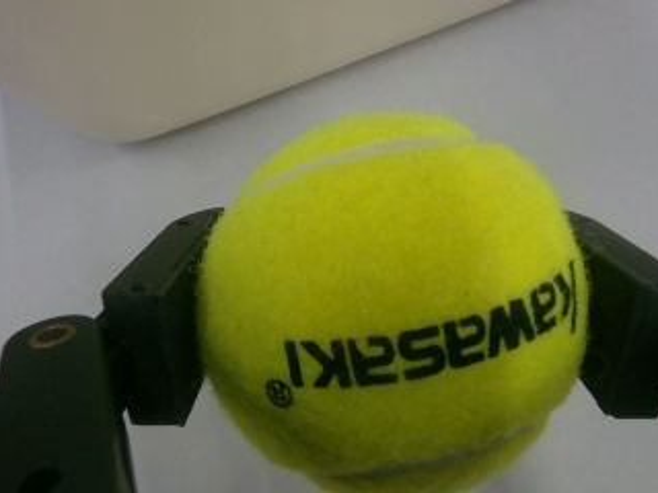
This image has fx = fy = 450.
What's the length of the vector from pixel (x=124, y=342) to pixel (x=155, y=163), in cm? around 12.0 cm
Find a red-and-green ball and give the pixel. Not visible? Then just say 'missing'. missing
